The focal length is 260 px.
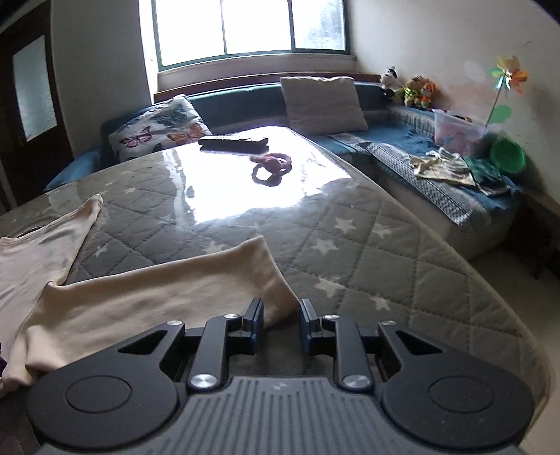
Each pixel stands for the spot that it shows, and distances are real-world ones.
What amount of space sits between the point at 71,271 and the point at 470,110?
206.4 cm

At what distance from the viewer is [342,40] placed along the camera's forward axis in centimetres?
220.3

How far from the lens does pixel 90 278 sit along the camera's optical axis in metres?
0.210

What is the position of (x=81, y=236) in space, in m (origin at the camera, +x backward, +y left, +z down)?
(-0.261, 0.254, -0.009)

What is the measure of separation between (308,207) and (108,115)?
200.7cm

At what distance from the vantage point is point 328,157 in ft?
1.318

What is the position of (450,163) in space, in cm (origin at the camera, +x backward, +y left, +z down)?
(-107.4, -87.3, -40.3)

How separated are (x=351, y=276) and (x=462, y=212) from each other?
3.202ft

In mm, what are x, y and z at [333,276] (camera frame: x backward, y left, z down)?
(-196, -41, 26)

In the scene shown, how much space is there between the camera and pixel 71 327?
159 millimetres

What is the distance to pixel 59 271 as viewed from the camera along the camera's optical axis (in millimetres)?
206

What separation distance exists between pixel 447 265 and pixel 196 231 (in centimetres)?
24.5

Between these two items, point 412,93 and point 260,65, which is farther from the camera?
point 260,65

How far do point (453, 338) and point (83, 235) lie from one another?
0.397 metres

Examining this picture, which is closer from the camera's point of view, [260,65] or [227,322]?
[227,322]

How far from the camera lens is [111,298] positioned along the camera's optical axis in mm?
184

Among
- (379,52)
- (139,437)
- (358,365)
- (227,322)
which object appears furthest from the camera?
(379,52)

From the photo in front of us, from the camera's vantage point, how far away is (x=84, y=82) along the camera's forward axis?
1.241 meters

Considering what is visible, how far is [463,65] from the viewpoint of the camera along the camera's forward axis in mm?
1113

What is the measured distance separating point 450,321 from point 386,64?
259.4 centimetres

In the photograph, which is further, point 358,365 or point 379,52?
point 379,52

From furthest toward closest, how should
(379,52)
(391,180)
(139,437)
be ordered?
(379,52)
(391,180)
(139,437)

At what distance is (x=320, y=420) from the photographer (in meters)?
0.045
